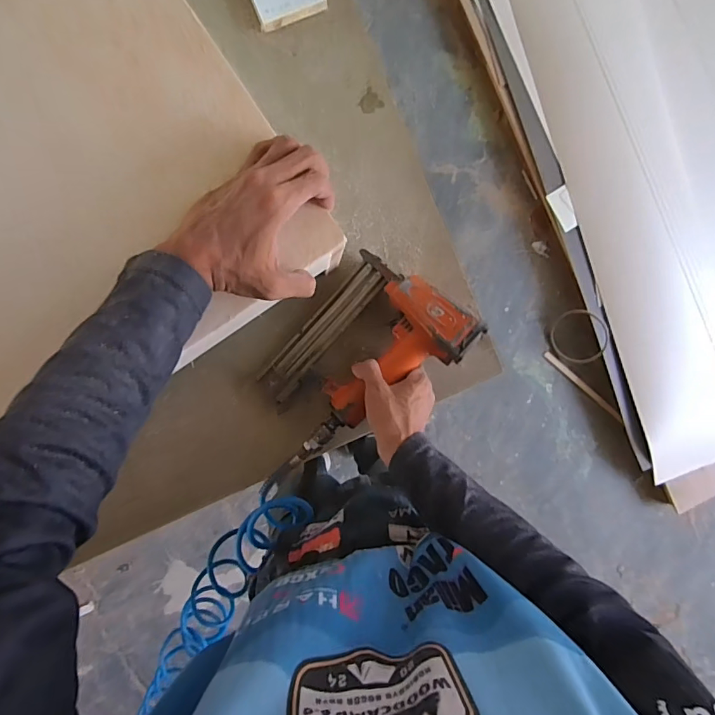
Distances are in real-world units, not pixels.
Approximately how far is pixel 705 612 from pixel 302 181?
1.86 m

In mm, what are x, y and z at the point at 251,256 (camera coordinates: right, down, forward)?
(-83, -79, 363)

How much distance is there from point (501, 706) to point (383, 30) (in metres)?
1.54

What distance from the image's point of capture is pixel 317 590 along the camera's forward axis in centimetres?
36.1

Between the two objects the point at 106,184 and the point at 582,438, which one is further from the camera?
the point at 582,438

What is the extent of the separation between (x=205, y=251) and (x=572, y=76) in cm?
135.7

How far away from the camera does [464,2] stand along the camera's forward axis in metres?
1.29

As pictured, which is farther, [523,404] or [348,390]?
[523,404]

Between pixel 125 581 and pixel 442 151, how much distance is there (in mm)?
1552

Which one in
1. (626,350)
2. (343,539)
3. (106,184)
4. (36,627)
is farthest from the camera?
(626,350)

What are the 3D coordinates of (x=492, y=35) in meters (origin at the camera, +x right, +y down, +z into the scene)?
(0.375, -0.896, 1.285)

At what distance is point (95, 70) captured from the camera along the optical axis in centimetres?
38.6

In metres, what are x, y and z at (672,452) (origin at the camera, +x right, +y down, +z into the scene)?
(1.010, 0.306, 1.483)

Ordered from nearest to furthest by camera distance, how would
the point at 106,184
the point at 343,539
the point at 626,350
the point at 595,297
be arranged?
1. the point at 106,184
2. the point at 343,539
3. the point at 595,297
4. the point at 626,350

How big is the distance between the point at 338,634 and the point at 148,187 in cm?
38.8

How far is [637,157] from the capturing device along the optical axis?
4.222 ft

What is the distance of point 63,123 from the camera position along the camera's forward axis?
15.03 inches

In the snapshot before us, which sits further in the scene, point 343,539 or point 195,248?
point 343,539

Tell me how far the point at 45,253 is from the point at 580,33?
144.3cm

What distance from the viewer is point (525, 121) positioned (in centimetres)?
130.8

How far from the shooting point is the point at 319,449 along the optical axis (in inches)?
21.81

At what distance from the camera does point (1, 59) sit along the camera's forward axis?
371 millimetres

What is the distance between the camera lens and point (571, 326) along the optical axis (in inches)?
54.29
